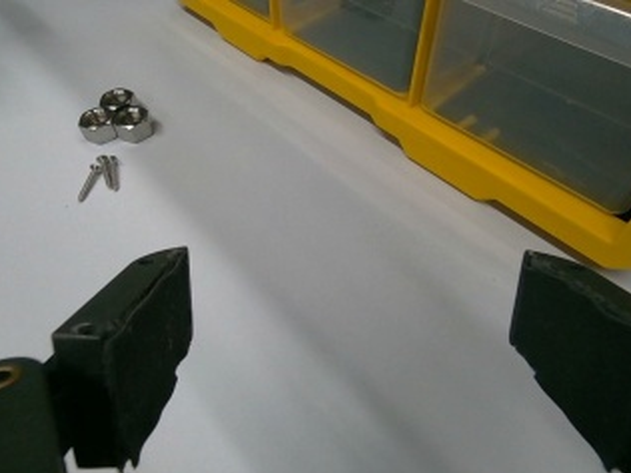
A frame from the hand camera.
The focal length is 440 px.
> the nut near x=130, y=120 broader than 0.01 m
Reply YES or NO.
YES.
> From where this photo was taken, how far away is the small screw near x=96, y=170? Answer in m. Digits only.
0.254
